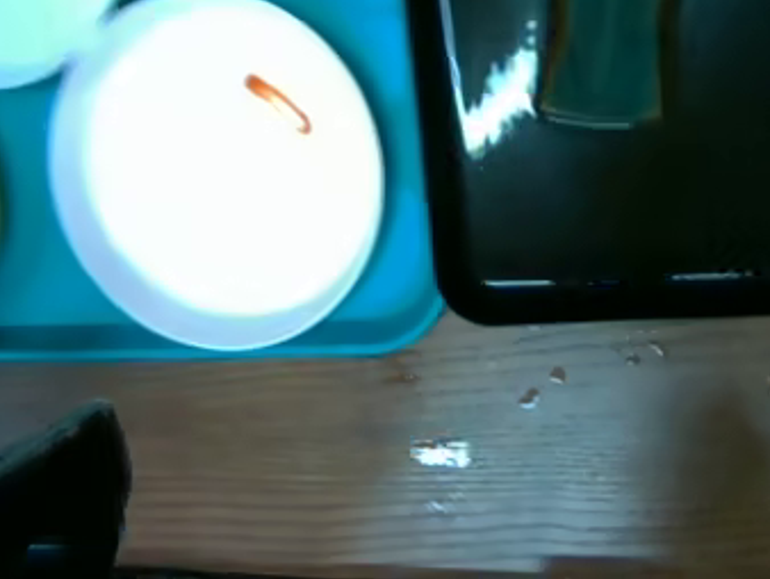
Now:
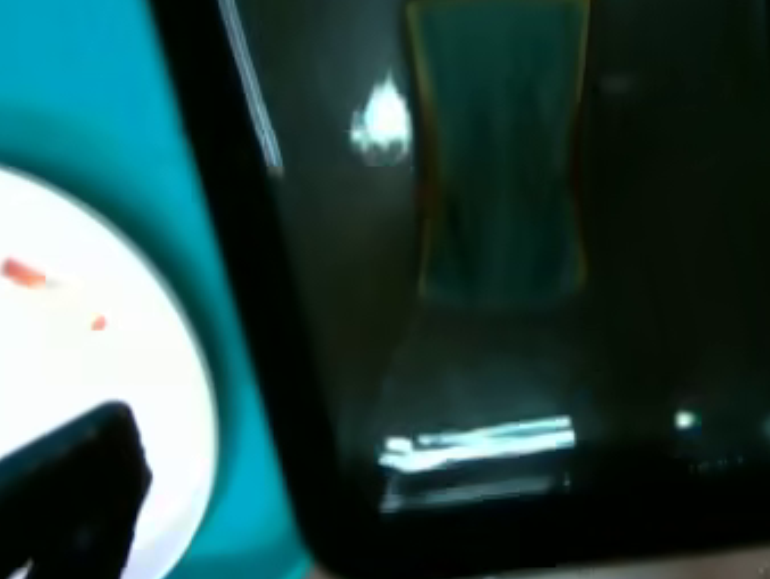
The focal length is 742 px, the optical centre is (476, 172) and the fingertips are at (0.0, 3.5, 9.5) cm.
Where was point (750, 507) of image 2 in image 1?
[755, 299]
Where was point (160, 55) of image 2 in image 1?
out of view
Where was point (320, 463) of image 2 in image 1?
[454, 225]
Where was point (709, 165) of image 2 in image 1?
[756, 40]
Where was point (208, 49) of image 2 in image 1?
out of view
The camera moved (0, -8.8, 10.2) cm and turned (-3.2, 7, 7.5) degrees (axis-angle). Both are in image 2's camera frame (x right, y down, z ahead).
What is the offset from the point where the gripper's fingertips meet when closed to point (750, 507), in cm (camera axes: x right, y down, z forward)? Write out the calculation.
Same point in image 1: (755, 299)
Lens distortion: small
Corrected for the turn = (755, 299) rotated by (3.2, -7, -7.5) degrees = (665, 223)
Parallax in y = 223 - 507 = -284 px
Pixels from centre = 223 - 172 = 51 px
Depth = (focal length · move down - pixels from centre · move ahead) / parallax = (742 · (-8.8) - 51 · 10.2) / (-284) = (-6529.6 - 520.2) / (-284) = -7049.8 / (-284) = 24.8 cm
Right of the camera ≈ 9.3 cm
Down from the camera ≈ 11.3 cm
From the fingertips = (right, down, depth) - fingertips = (9.3, 11.3, 24.8) - (0.0, 3.5, 9.5) = (9.3, 7.8, 15.3) cm
Would the fingertips close on that exact spot? no
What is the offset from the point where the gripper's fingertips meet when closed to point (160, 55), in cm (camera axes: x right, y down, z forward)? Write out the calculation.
Same point in image 1: out of view, so can't triangulate
Depth by eye ≈ 21.5 cm
Right of the camera = (x - centre x) · depth / focal length = (160 - 476) · 21.5 / 742 = -9.2 cm
Down from the camera = (y - centre y) · depth / focal length = (55 - 172) · 21.5 / 742 = -3.4 cm
From the fingertips = (right, down, depth) - fingertips = (-9.2, -3.4, 21.5) - (0.0, 3.5, 9.5) = (-9.2, -6.9, 12.0) cm
Would the fingertips close on that exact spot? no
